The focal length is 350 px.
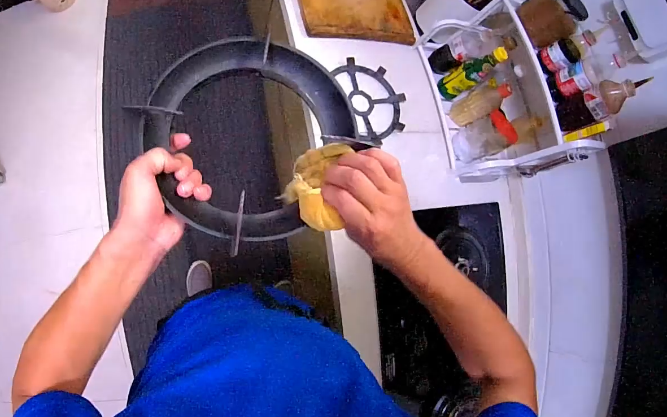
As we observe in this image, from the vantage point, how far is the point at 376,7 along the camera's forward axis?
852 millimetres

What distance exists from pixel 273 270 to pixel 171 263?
1.420ft

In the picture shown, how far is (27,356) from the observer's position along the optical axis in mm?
226

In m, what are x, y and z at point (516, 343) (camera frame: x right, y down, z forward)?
(0.230, 0.151, 0.357)

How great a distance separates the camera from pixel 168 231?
12.45 inches

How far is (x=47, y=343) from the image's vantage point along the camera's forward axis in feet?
0.759

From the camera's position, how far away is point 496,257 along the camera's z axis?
92.0 cm

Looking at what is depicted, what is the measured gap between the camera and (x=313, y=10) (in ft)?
2.640

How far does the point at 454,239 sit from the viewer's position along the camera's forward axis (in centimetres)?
88.2

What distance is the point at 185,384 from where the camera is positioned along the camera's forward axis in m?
0.258

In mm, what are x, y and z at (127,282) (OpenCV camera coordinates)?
(-197, 68, 286)

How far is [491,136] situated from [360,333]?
566 millimetres

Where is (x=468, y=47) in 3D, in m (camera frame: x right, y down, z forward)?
(0.363, -0.418, 0.783)

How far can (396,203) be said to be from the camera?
0.366 m

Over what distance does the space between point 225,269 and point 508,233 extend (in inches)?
41.68
